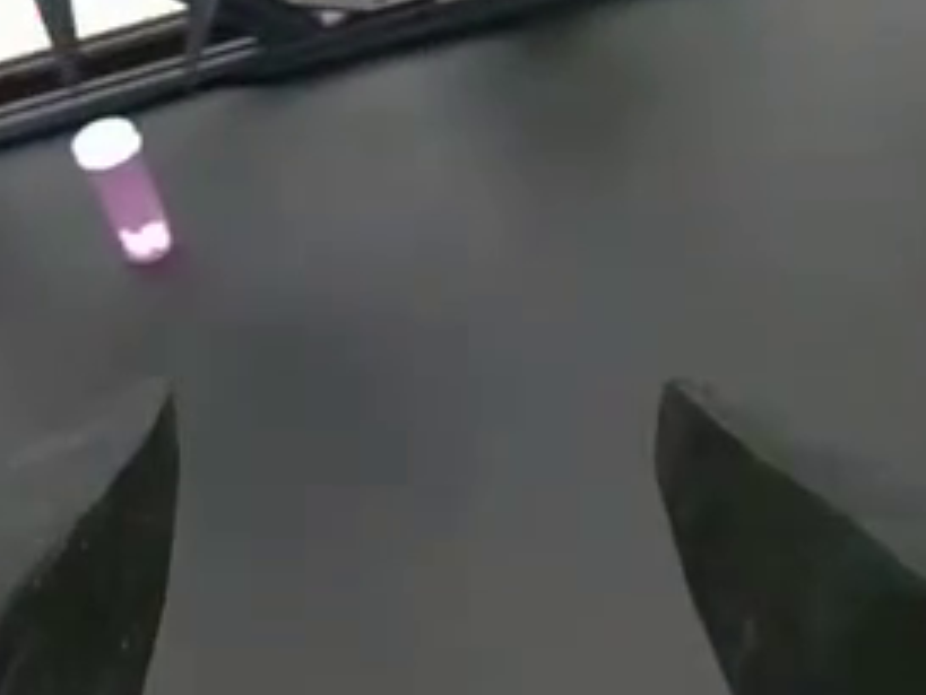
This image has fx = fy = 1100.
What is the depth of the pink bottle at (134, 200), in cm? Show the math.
Physical size ≈ 6.6 cm
Edge pixels: (96, 124), (163, 257)
Size in the image = √((163 − 96)² + (257 − 124)²) = 149 px
Distance = focal length × physical size / size in the image = 1100 × 6.6 / 149 = 48.7 cm
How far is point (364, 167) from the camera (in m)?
0.497
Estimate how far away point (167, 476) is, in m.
0.098
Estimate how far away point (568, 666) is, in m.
0.303
